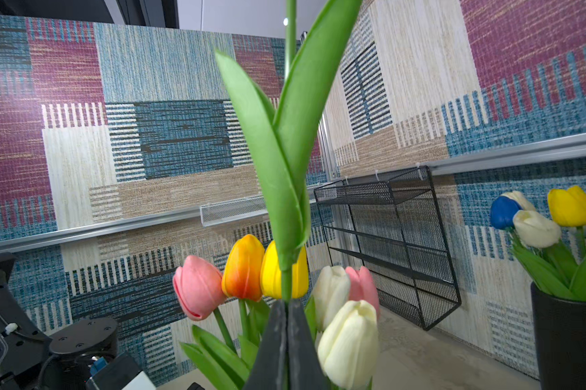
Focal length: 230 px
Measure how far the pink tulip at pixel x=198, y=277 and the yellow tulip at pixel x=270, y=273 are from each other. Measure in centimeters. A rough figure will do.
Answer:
6 centimeters
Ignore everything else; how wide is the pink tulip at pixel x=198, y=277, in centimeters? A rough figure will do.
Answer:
4 centimeters
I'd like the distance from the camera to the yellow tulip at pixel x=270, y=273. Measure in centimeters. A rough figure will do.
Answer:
16 centimeters
